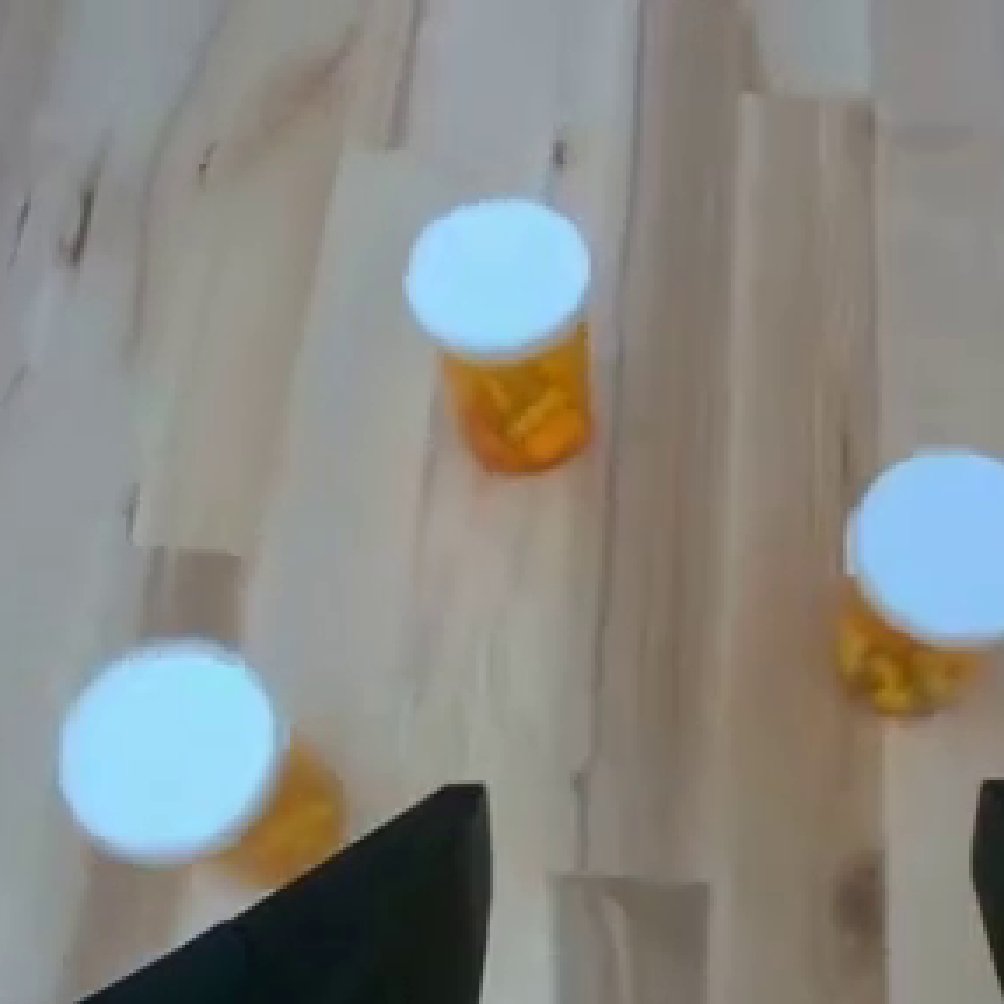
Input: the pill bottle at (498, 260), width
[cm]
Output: 3.7 centimetres
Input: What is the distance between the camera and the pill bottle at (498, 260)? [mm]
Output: 274 millimetres
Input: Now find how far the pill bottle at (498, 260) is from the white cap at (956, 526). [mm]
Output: 126 millimetres
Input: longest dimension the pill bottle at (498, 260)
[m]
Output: 0.073 metres
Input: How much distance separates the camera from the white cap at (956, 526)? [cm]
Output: 24.5 centimetres
